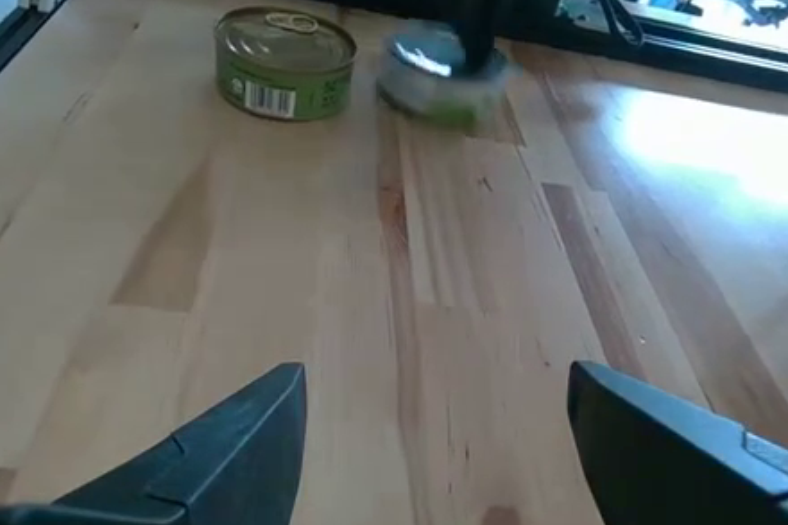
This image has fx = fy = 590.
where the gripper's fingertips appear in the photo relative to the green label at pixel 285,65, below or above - Below.
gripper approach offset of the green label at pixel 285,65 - 26 cm.
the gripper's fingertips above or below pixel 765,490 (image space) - Above.
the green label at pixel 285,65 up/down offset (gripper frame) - Up by 6 cm.
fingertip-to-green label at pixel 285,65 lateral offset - Left by 7 cm.
